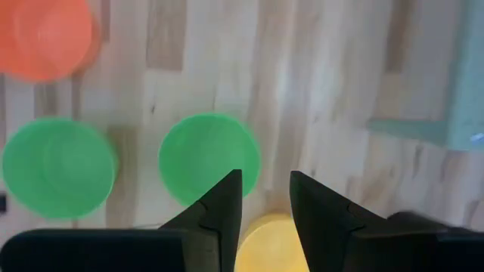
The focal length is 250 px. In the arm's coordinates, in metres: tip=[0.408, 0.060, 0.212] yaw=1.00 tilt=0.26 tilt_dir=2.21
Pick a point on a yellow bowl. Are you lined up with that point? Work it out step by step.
Yellow bowl: at (269, 253)
Where the gripper would land: (237, 133)
Gap right in the picture ≈ 0.047 m
Gap up in the picture ≈ -0.174 m
Picture right, in the arm's axes = (cos(yaw), sin(yaw)) = (cos(1.00), sin(1.00)) = (0.540, 0.841)
Picture up, in the arm's axes = (-sin(yaw), cos(yaw)) = (-0.841, 0.540)
Move = gap right * picture right + gap up * picture up = 0.047 * (0.540, 0.841) + (-0.174) * (-0.841, 0.540) = (0.172, -0.054) m
Target = tip + move = (0.408, 0.060) + (0.172, -0.054) = (0.580, 0.006) m
Distance to move = sqrt(0.172^2 + (-0.054)^2) = 0.180 m
Lined up (within 0.02 m)? 0.180 >= 0.02, so no
